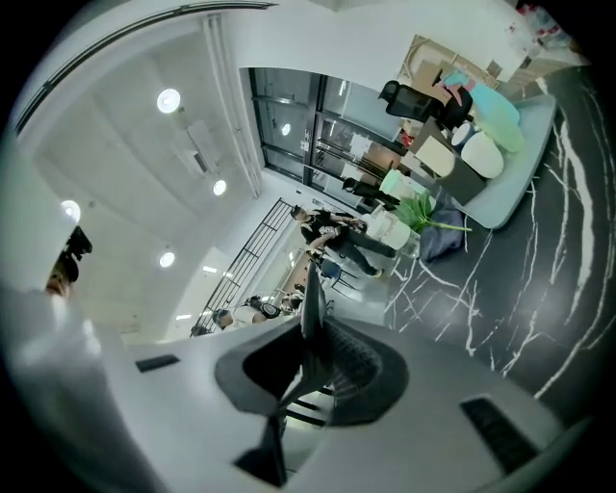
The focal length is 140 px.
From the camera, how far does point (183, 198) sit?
3.205 meters

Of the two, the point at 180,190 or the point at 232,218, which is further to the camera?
the point at 232,218

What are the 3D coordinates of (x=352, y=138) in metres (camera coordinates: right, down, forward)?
(0.942, -2.431, 2.791)

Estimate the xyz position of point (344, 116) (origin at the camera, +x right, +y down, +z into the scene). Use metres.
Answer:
(0.689, -2.712, 2.410)

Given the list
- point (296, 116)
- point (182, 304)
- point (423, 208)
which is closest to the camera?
point (423, 208)

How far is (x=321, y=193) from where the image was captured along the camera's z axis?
4810 millimetres

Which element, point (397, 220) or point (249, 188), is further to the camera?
point (249, 188)

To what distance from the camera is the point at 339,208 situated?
15.465 feet

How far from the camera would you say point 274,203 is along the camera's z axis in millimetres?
5476

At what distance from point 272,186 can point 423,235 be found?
18.556 feet

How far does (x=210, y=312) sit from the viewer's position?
4.234 meters

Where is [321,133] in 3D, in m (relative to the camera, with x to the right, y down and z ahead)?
(0.260, -2.715, 3.006)

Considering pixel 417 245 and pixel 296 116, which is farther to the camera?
pixel 296 116

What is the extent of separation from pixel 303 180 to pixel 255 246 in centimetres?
286.6

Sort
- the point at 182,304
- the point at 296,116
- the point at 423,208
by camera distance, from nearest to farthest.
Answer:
the point at 423,208
the point at 296,116
the point at 182,304

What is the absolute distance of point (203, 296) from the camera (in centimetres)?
427.6

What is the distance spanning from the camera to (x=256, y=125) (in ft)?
11.015

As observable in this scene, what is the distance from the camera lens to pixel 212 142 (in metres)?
3.018

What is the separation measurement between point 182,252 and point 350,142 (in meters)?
5.838

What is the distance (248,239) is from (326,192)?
3212 mm

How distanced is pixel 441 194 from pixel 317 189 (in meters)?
4.802

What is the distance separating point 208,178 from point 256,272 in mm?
3404

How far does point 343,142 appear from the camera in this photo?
2.984 m
